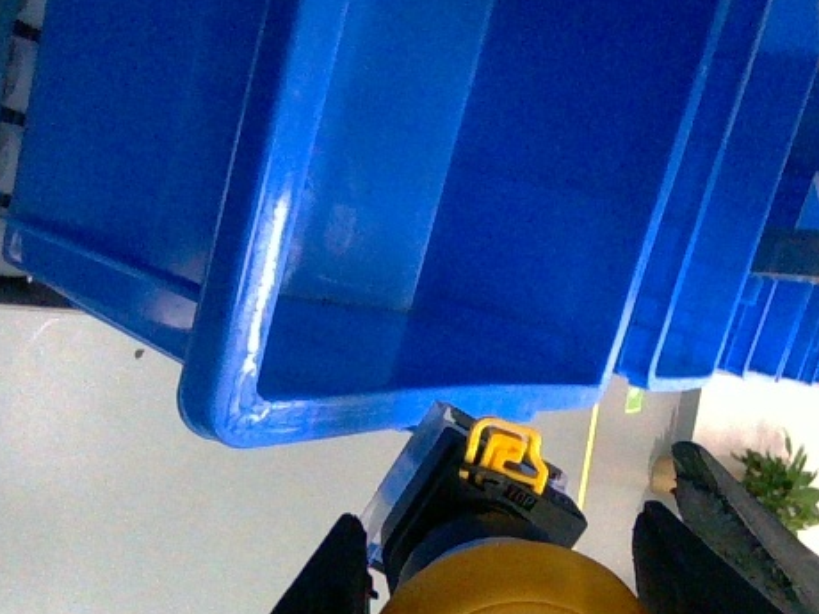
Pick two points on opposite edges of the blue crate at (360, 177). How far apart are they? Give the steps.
Physical span ≈ 38.9 cm
Edge pixels: (16, 192), (668, 192)
Span in pixels = 668 − 16 = 652 px
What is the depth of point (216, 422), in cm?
20.7
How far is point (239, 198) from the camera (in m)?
0.198
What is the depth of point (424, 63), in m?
0.502
